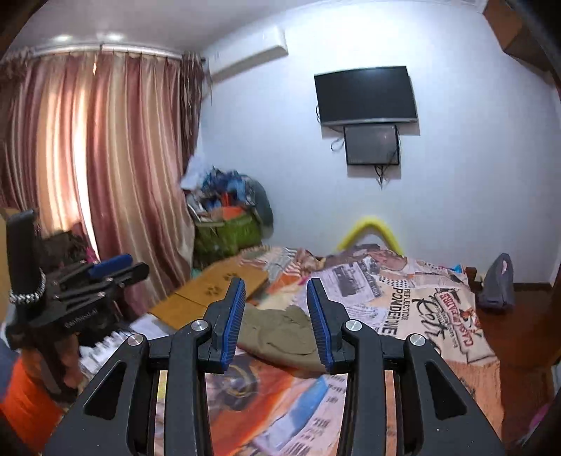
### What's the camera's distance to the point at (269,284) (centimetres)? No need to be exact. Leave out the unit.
112

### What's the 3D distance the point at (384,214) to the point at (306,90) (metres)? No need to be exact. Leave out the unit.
1.19

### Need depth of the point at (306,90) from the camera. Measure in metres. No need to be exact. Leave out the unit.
1.50

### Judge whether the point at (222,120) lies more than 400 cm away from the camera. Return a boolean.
false

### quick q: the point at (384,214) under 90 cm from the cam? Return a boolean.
false

